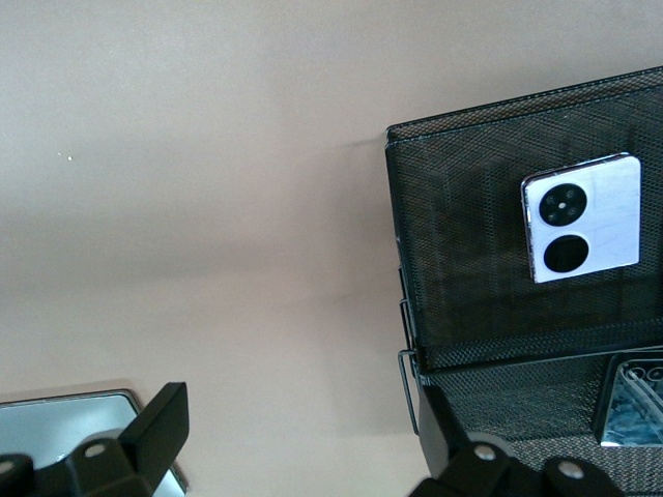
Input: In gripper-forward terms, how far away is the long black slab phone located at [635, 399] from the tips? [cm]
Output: approximately 10.4 cm
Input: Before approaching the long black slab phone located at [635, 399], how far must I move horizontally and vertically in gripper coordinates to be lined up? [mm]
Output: right by 221 mm, down by 56 mm
